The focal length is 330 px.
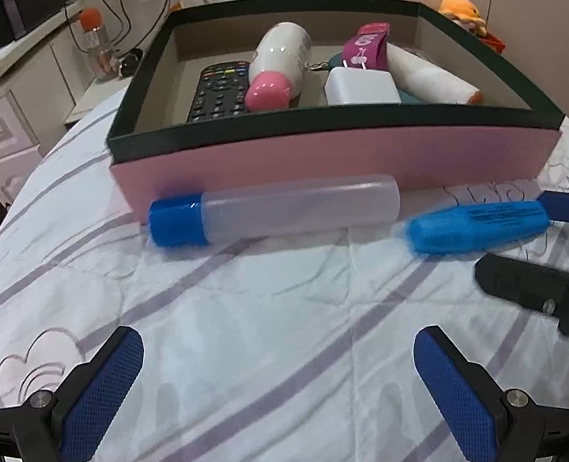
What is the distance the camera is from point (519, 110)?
5.73 inches

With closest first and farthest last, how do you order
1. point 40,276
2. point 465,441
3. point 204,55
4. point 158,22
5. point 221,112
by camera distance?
point 465,441 < point 40,276 < point 221,112 < point 204,55 < point 158,22

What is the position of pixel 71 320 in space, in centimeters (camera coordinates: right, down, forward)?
(-10.6, 4.4, 13.4)

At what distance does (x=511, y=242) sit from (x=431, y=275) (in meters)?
0.063

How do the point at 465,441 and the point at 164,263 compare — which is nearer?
the point at 465,441

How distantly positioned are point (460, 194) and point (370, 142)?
7.6cm

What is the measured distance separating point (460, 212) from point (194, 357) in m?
0.150

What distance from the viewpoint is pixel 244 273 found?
0.505ft

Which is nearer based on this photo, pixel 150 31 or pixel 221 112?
pixel 221 112

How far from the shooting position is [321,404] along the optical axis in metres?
0.117

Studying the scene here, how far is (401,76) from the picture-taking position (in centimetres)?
20.7

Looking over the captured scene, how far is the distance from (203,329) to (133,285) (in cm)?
4.4

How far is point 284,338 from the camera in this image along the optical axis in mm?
134

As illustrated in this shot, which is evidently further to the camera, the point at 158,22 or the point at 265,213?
the point at 158,22

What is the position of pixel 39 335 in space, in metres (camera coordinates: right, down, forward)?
(-0.125, 0.054, 0.127)

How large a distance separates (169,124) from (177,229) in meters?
0.108

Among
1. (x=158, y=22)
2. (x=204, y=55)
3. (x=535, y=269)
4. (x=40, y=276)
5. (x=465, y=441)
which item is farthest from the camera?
(x=158, y=22)

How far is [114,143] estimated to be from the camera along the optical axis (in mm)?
134

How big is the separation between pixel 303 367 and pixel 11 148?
92.0cm

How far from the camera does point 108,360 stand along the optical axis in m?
0.081

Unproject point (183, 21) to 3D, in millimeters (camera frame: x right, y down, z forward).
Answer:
(-101, -214, 272)

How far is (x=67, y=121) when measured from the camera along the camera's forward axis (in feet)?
2.539

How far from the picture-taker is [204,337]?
0.134m
